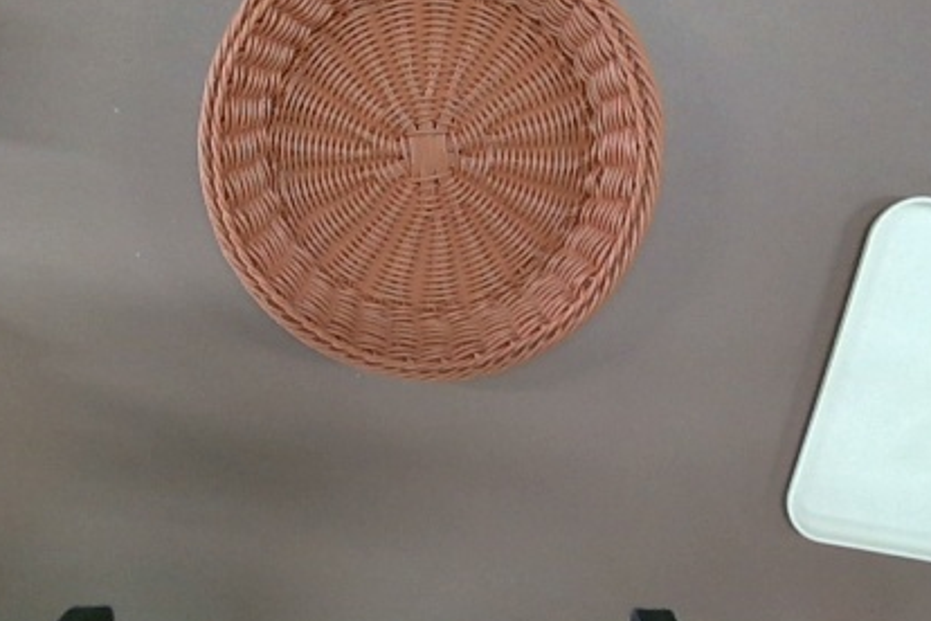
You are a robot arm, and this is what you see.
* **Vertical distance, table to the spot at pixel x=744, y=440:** 0.0 cm.
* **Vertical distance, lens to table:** 62.2 cm.
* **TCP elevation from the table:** 47.5 cm.
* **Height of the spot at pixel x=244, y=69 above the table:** 4.6 cm.
